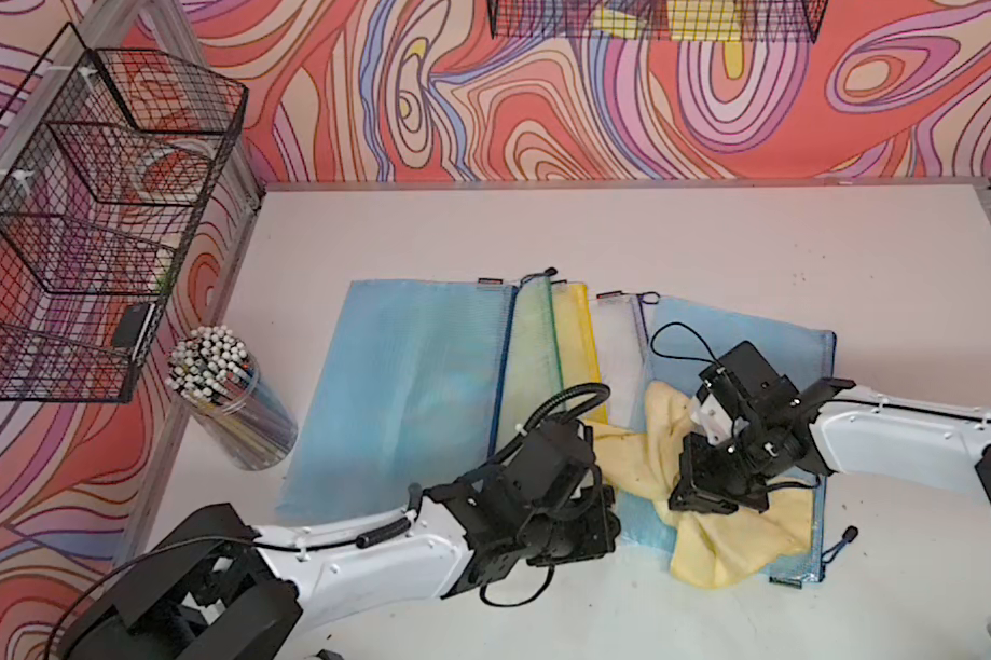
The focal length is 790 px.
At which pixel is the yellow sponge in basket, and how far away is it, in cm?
(705, 15), 93.2 cm
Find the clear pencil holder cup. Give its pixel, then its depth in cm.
(214, 372), 80.9 cm
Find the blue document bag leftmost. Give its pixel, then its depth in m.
(409, 382), 1.013 m
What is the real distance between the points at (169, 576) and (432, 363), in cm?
57.3
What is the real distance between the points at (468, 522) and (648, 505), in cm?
31.9
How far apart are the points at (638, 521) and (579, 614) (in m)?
0.116
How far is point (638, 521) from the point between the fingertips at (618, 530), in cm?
3.3
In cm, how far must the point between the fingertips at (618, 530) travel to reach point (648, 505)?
5.1
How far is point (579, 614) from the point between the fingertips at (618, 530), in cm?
9.4
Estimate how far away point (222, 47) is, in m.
1.068
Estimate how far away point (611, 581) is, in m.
0.861
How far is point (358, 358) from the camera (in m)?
1.034
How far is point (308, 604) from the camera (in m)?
0.468
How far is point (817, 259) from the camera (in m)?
1.135
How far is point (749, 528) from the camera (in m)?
0.841
